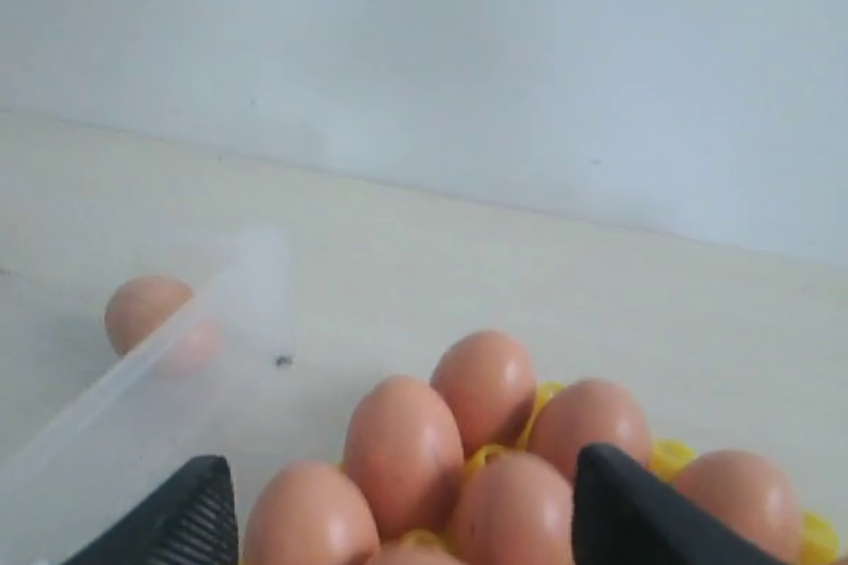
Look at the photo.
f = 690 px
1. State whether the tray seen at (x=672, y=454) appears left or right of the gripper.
Right
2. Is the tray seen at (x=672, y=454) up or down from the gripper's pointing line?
Down
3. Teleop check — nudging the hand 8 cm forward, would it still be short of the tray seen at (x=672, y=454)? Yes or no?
Yes
